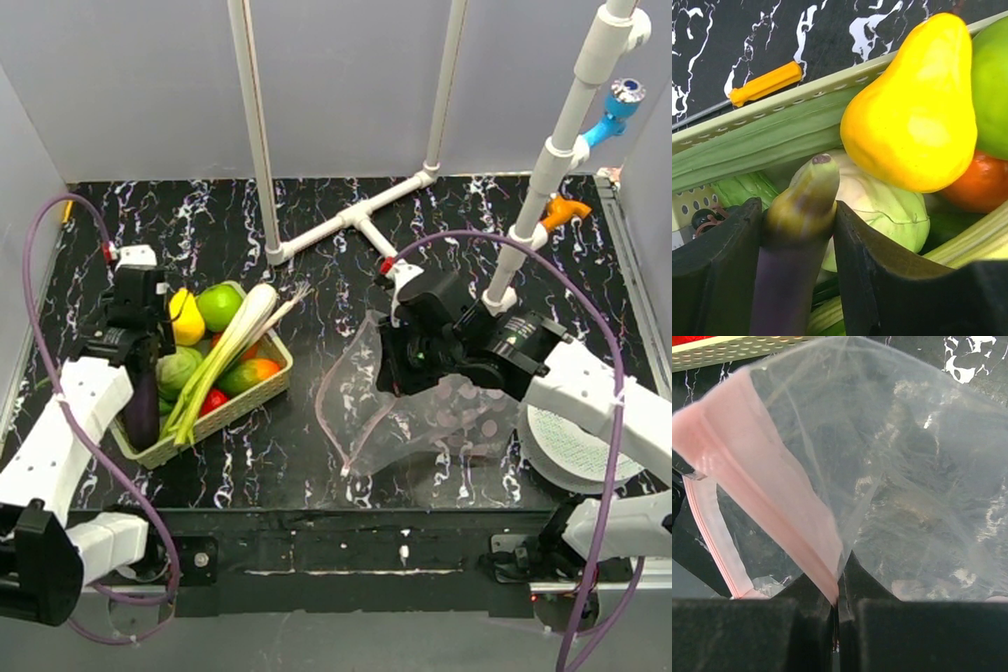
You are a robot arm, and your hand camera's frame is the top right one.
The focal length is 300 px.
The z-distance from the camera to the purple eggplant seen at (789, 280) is 14 cm.
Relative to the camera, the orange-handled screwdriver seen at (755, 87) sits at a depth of 27 cm.
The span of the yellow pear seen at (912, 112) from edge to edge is 7 cm.
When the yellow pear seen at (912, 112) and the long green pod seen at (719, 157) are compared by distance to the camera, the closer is the yellow pear.
